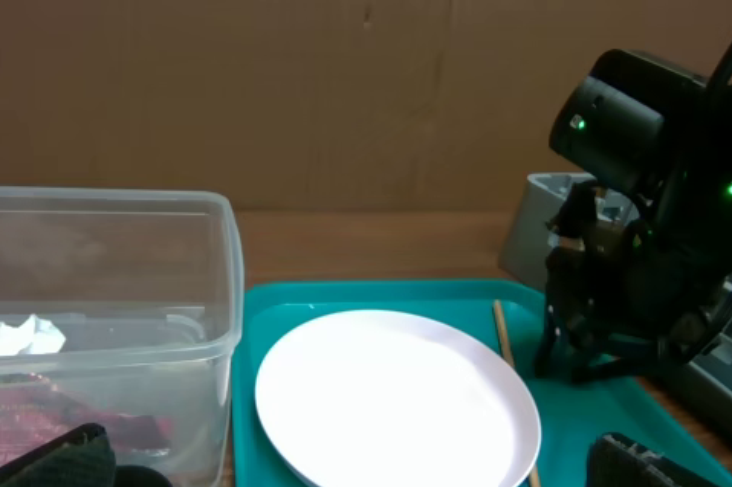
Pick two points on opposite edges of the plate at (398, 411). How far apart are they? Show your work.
Actual size ≈ 18.1 cm
Edge pixels: (258, 370), (533, 462)
Apparent size = √((533 - 258)² + (462 - 370)²) = 290 px
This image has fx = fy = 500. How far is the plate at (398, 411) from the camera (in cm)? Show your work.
Distance = focal length · actual size / apparent size = 500 · 18.1 / 290 = 31.2 cm
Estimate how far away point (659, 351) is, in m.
0.31
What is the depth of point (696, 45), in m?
0.66
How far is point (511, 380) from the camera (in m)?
0.35
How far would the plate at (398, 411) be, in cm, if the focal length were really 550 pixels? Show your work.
Distance = focal length · actual size / apparent size = 550 · 18.1 / 290 = 34.3 cm
